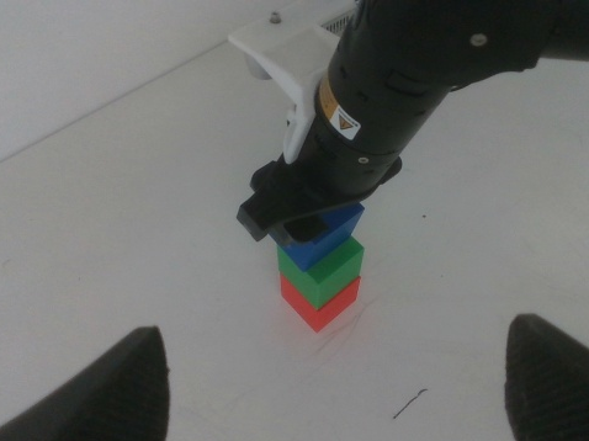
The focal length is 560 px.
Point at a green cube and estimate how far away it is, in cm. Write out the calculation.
Position in the image: (329, 276)
Edge pixels: (288, 279), (360, 269)
Size in pixels = sqrt((360 - 288)^2 + (279 - 269)^2) = 73 px
Actual size: about 6.1 cm
Depth = focal length * actual size / size in pixels = 560 * 6.1 / 73 = 46.8 cm
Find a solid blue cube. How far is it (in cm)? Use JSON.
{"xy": [340, 219], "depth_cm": 39.5}
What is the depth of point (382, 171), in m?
0.30
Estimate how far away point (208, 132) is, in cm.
64.9
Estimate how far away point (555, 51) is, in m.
0.20
